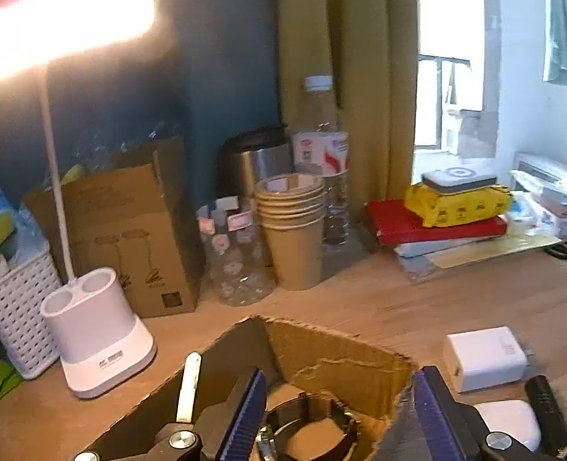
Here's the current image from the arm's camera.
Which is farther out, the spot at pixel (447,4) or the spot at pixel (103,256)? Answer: spot at pixel (447,4)
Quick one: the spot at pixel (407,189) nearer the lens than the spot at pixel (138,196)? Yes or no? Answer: No.
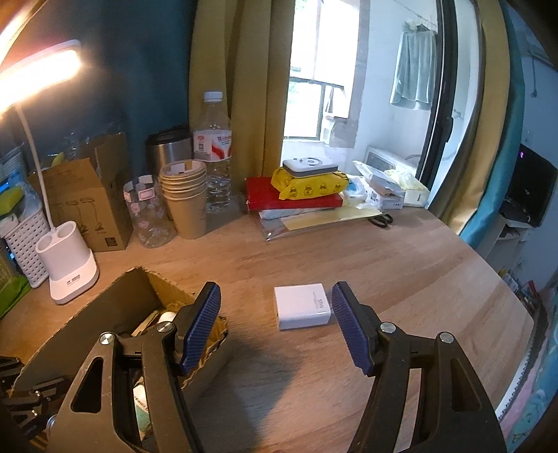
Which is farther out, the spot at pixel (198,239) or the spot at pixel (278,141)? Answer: spot at pixel (278,141)
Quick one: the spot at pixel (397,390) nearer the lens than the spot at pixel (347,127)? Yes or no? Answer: Yes.
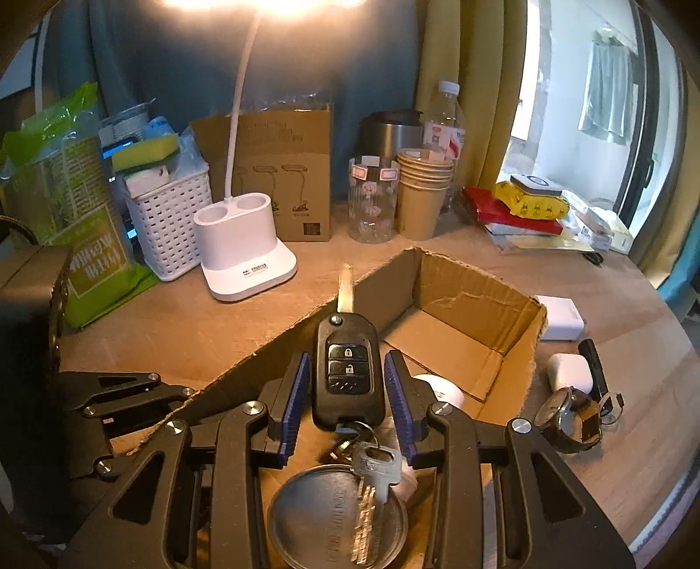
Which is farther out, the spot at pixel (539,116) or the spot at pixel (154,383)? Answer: spot at pixel (539,116)
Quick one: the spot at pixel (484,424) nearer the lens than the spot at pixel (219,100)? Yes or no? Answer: Yes.
